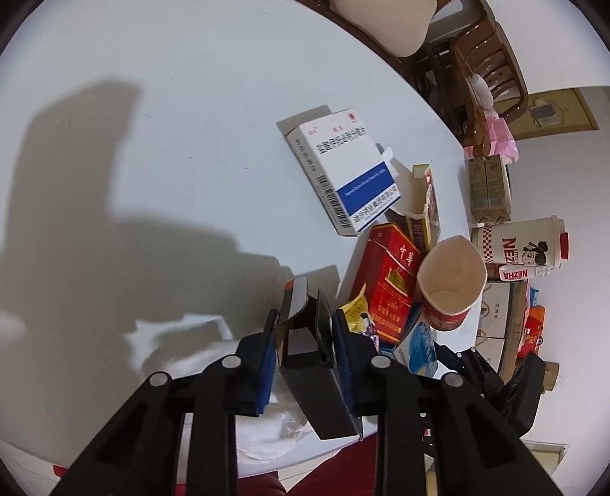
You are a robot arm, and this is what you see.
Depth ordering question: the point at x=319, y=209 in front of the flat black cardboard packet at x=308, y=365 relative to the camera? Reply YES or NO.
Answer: NO
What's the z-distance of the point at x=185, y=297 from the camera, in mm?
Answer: 115 millimeters
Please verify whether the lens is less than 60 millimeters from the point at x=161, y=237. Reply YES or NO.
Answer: NO
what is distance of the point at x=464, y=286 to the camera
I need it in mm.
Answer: 180 millimeters
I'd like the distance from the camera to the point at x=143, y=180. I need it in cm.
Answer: 10.4 centimeters
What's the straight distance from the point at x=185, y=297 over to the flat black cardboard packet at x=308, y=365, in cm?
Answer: 7.2 centimeters
